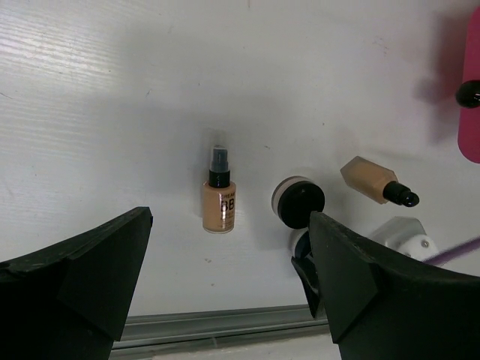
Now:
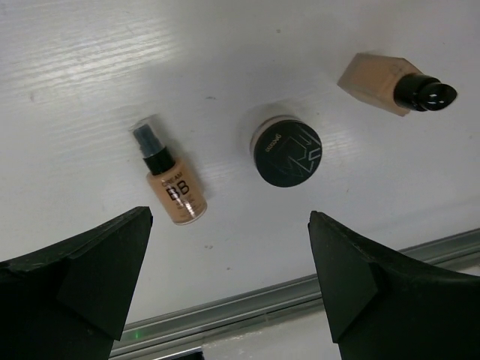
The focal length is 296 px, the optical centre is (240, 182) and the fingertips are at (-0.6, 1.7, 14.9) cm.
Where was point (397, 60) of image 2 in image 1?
[388, 170]
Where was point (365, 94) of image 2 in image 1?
[362, 182]
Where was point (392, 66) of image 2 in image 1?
[385, 173]
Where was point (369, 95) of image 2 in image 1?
[364, 184]
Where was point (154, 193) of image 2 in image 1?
[200, 200]
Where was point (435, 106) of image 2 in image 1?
[406, 204]
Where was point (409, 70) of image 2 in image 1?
[395, 179]
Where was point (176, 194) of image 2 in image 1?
[225, 208]
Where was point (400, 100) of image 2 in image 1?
[387, 194]
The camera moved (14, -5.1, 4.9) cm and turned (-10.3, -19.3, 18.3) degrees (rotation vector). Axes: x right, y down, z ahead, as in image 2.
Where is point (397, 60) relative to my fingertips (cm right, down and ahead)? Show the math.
In image 1: (388, 170)
Lens distortion: small
With the camera's turn undone = (388, 170) rotated by (10.3, 19.3, -18.3) degrees = (528, 23)
Disparity in x = 528 − 397 = 131 px
Pixels from centre = 528 − 240 = 288 px
Depth = (focal length × move right − pixels from centre × move ahead) ÷ disparity = (296 × 14 − 288 × 4.9) ÷ 131 = (4144 − 1411.2) ÷ 131 = 2732.8 ÷ 131 = 20.9 cm
Right of the camera ≈ 11.3 cm
Down from the camera ≈ -8.7 cm
Offset = (right, down, depth) − fingertips = (11.3, -8.7, 20.9) − (-0.6, 1.7, 14.9) = (11.9, -10.4, 6.0) cm
Is that point where the fingertips would close? no
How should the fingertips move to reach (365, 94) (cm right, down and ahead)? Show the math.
In image 1: (362, 182)
Lens distortion: small
With the camera's turn undone = (362, 182) rotated by (10.3, 19.3, -18.3) degrees = (491, 54)
Disparity in x = 491 − 365 = 126 px
Pixels from centre = 491 − 240 = 251 px
Depth = (focal length × move right − pixels from centre × move ahead) ÷ disparity = (296 × 14 − 251 × 4.9) ÷ 126 = (4144 − 1229.9) ÷ 126 = 2914.1 ÷ 126 = 23.1 cm
Right of the camera ≈ 9.9 cm
Down from the camera ≈ -7.0 cm
Offset = (right, down, depth) − fingertips = (9.9, -7.0, 23.1) − (-0.6, 1.7, 14.9) = (10.5, -8.7, 8.2) cm
Is that point where the fingertips would close? no
